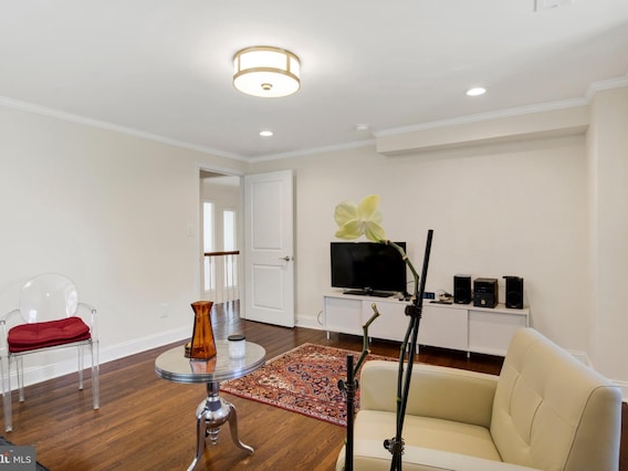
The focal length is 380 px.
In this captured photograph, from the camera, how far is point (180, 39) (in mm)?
2103

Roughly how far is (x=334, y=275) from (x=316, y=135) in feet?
5.39

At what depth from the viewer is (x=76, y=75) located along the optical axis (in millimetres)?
2563

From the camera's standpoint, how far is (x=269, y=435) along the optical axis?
233cm

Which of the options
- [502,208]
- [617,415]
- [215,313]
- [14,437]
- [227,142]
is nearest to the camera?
[617,415]

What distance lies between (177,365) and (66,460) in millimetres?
830

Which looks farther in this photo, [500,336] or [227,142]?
[227,142]

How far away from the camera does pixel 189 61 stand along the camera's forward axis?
2.37 metres

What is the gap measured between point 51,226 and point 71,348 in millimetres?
1129

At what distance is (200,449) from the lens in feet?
6.46

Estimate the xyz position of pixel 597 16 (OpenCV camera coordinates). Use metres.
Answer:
(1.46, -1.13, 1.94)

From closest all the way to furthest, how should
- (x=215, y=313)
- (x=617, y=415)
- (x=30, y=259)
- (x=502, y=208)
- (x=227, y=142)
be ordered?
1. (x=617, y=415)
2. (x=30, y=259)
3. (x=502, y=208)
4. (x=227, y=142)
5. (x=215, y=313)

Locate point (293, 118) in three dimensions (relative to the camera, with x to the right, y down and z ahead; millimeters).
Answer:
(-196, -1119, 3597)

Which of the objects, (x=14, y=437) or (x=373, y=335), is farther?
(x=373, y=335)

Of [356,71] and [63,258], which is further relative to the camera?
[63,258]

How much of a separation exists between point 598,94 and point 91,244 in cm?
445

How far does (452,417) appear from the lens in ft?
5.42

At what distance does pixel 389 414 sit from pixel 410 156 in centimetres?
312

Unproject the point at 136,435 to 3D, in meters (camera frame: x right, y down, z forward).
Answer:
(-1.10, 1.24, 2.33)

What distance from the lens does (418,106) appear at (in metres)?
3.28

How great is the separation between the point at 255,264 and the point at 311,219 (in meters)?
1.05

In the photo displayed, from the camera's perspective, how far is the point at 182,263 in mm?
4413

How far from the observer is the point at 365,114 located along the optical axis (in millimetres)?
3478
